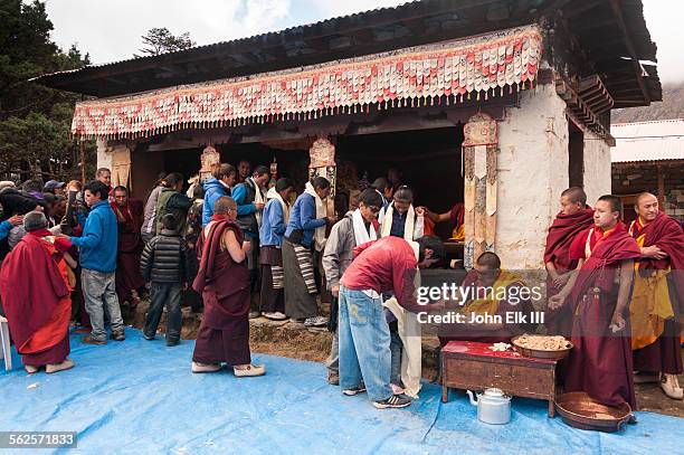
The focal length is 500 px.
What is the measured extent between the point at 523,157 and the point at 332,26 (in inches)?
113

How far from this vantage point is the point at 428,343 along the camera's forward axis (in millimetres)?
5273

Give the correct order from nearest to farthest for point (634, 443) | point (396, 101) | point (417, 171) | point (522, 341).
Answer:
point (634, 443)
point (522, 341)
point (396, 101)
point (417, 171)

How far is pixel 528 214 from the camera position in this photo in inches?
219

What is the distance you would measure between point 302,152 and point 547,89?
5.86 metres

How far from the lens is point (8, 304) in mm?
4902

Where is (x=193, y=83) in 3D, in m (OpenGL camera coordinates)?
(-2.52, 2.46, -8.45)

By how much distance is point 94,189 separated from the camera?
5.89 meters

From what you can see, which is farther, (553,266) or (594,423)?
(553,266)

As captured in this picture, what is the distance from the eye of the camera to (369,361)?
4.06m

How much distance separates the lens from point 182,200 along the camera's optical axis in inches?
253

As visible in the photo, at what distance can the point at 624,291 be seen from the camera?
12.4 ft

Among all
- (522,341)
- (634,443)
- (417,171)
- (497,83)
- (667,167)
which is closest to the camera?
(634,443)

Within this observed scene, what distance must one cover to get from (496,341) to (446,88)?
278 cm

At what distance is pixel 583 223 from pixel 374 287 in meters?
2.17

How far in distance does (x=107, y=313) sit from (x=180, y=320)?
3.90 feet

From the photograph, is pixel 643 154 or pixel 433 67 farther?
pixel 643 154

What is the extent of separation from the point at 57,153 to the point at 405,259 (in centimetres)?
1402

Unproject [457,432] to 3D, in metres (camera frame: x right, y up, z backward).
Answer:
(0.84, -1.49, -3.61)

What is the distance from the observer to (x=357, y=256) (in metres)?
4.38

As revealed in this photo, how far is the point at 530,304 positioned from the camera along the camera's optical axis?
4633mm

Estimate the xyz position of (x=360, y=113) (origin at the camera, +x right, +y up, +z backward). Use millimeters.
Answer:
(243, 1502, -6535)

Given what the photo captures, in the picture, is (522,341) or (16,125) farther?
(16,125)
